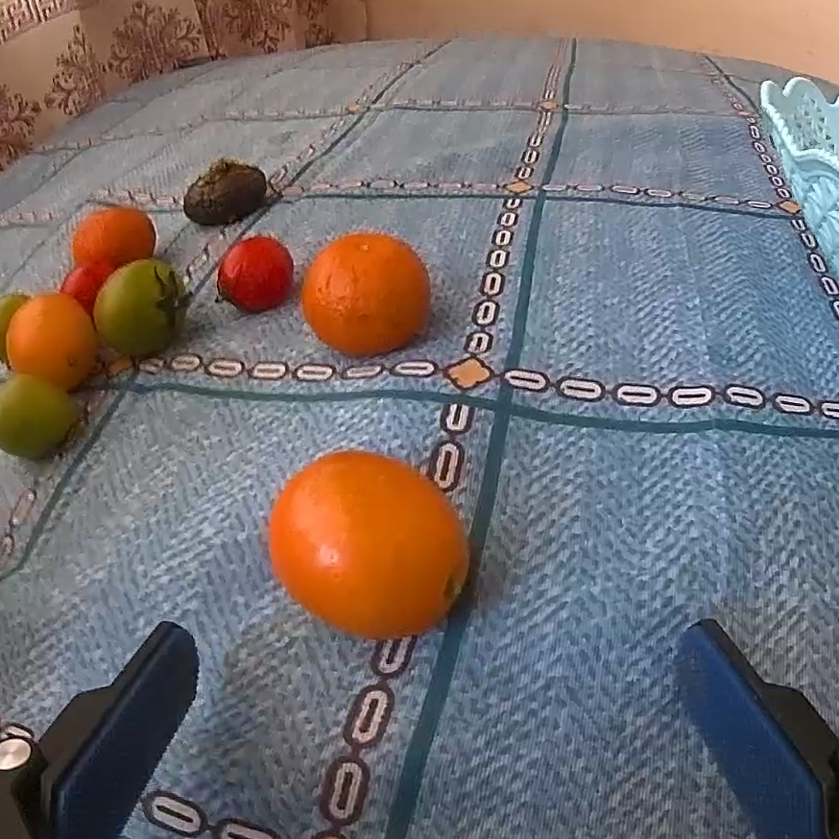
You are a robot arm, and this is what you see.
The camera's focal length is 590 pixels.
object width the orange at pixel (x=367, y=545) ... 41 mm
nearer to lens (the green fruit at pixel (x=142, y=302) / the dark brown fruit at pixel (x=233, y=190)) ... The green fruit
